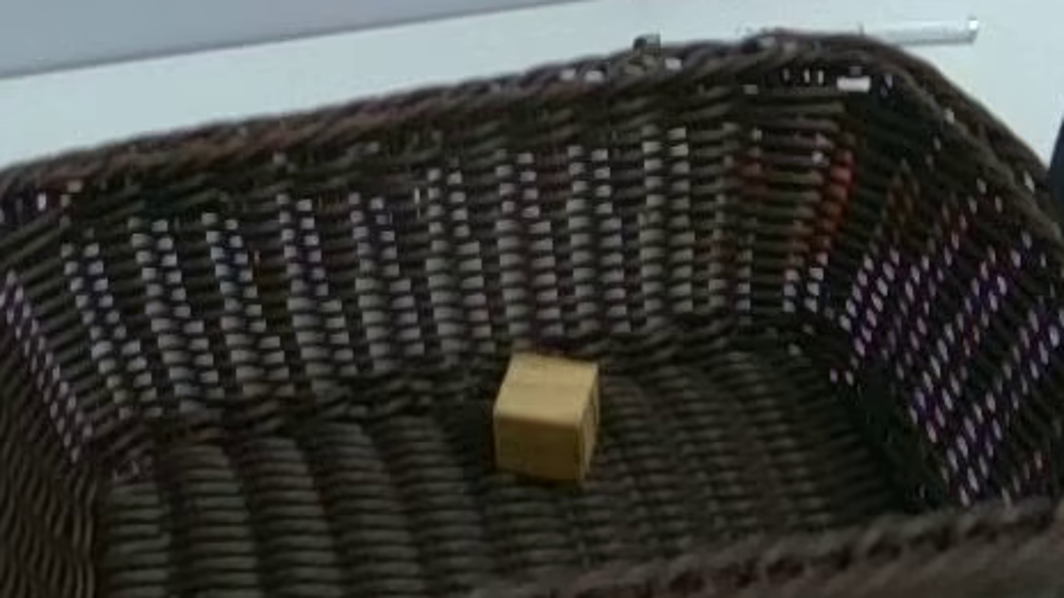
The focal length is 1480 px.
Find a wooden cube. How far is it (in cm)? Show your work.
Position in the image: (546, 388)
Edge pixels: (538, 477), (553, 358)
Span in the image = √((553 − 538)² + (477 − 358)²) = 120 px
True span ≈ 3.4 cm
Distance = focal length × true span ÷ span in the image = 1480 × 3.4 ÷ 120 = 41.9 cm
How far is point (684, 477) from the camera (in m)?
0.428
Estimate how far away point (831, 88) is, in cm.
43.7
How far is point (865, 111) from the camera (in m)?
0.433
